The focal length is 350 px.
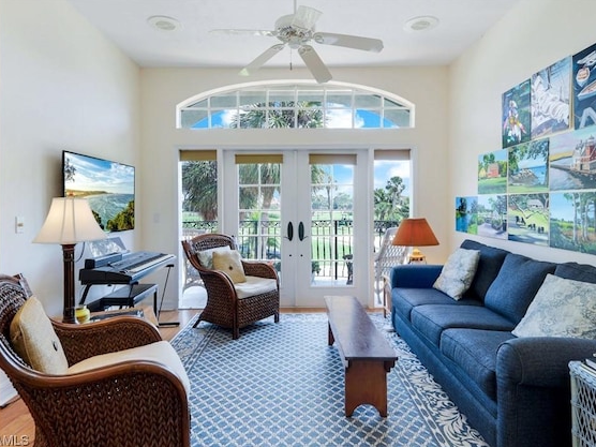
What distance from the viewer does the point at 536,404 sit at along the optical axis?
1681 mm

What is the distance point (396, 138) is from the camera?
15.2 ft

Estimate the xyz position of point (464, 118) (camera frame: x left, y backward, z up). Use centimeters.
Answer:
(-198, -418, 125)

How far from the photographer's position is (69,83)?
317 centimetres

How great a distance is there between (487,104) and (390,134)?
1.22 meters

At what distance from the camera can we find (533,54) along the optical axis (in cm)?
300

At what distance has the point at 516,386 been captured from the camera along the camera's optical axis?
65.4 inches

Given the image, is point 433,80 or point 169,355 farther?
point 433,80

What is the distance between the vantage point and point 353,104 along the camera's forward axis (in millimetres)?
4722

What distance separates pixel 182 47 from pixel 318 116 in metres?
1.84

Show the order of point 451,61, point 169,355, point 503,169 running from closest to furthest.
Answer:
1. point 169,355
2. point 503,169
3. point 451,61

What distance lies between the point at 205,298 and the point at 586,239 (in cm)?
423

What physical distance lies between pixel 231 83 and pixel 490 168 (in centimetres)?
327

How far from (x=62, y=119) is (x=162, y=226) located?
1862mm

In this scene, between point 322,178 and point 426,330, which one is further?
point 322,178

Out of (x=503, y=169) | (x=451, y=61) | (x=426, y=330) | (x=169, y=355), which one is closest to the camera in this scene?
(x=169, y=355)

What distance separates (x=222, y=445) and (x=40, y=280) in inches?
77.8

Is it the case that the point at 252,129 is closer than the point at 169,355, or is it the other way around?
the point at 169,355

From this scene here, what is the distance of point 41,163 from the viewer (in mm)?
2805

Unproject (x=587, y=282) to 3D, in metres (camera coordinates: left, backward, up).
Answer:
(-1.71, -2.08, -0.35)

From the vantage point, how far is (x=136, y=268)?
3.23 meters

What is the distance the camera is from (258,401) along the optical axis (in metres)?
2.39

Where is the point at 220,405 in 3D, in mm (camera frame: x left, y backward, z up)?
(518, -2340, -1215)
